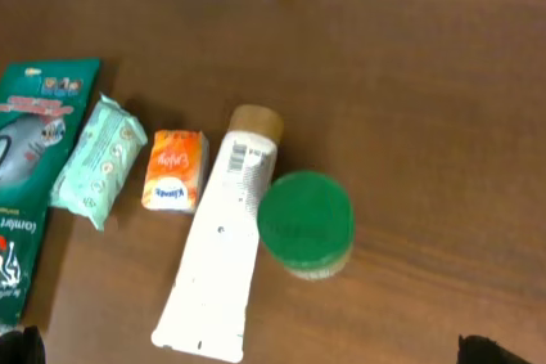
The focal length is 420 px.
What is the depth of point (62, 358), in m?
0.390
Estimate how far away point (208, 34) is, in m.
0.460
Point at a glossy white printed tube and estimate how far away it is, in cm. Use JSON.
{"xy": [201, 326], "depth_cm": 34.1}
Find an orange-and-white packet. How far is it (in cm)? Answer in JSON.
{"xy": [175, 174], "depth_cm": 38.2}
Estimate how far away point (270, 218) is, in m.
0.291
